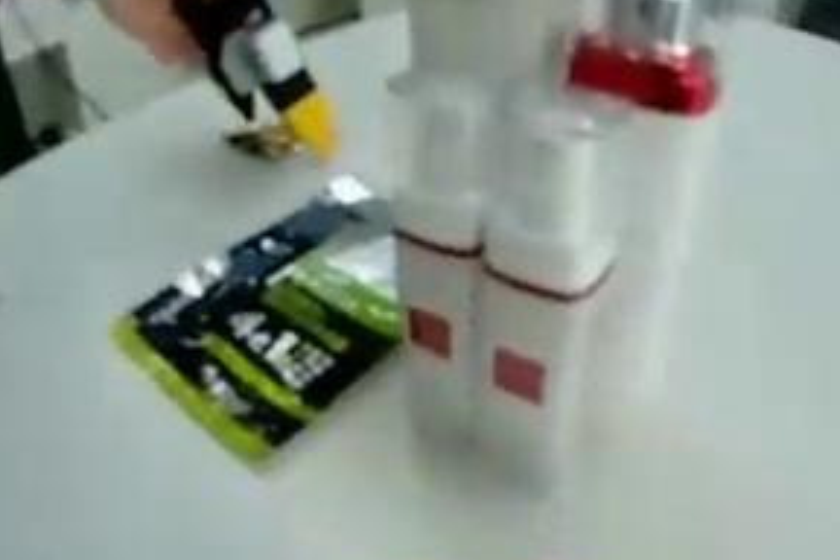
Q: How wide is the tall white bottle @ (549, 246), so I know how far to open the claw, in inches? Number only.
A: 1.1
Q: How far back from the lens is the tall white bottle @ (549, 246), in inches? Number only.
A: 5.4
